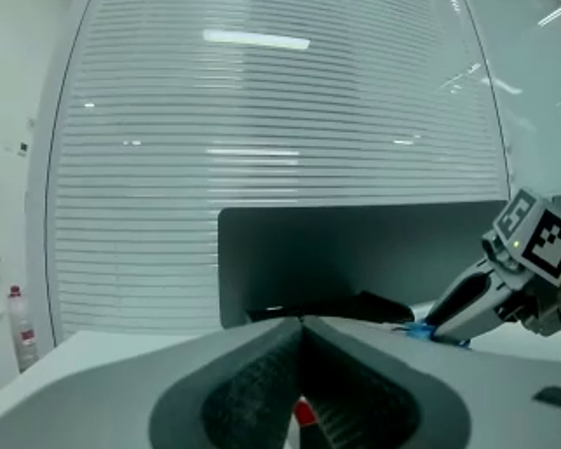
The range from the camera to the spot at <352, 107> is 60.4 centimeters.
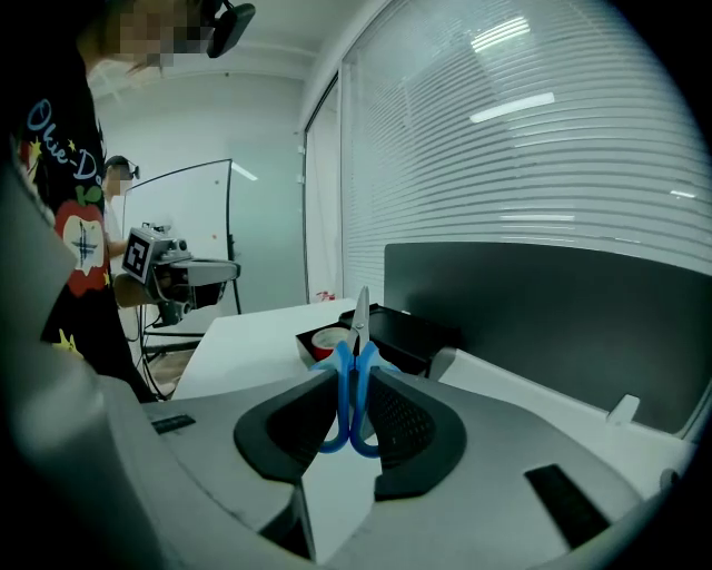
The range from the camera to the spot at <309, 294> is 169.4 centimeters.
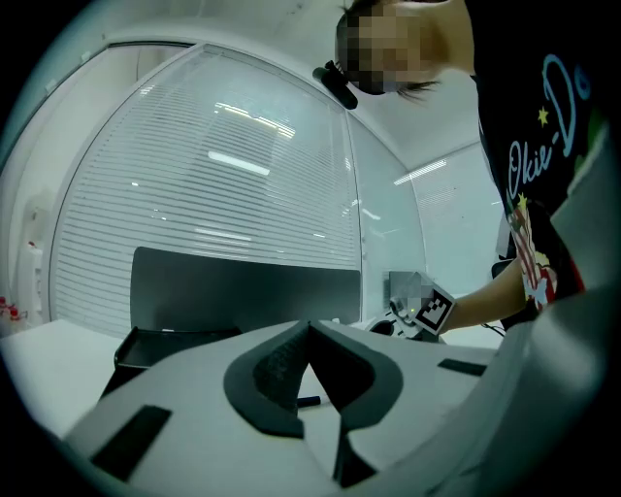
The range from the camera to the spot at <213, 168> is 38.2 centimeters.
